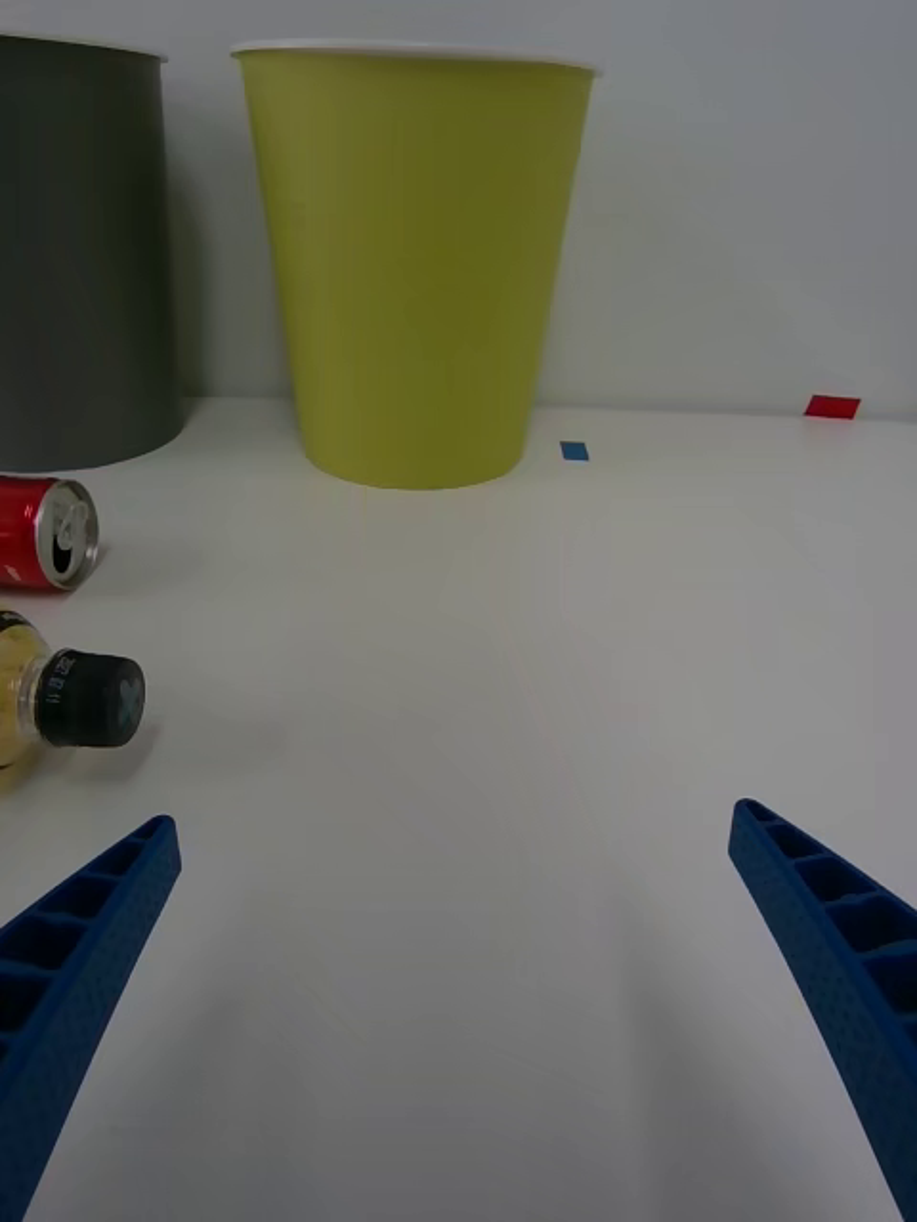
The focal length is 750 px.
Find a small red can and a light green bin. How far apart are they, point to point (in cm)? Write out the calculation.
Small red can: pixel (44, 533), depth ≈ 33.6 cm
Light green bin: pixel (409, 268), depth ≈ 40.0 cm
Difference across the image ≈ 21.9 cm
Depth difference = 40.0 - 33.6 = 6.4 cm
Distance = √(difference across the image² + depth difference²) = √(21.9² + 6.4²) = 22.8 cm
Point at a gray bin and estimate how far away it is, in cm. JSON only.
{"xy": [83, 249], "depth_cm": 42.6}
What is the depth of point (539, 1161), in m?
0.169
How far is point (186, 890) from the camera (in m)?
0.225
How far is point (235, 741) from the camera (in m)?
0.280
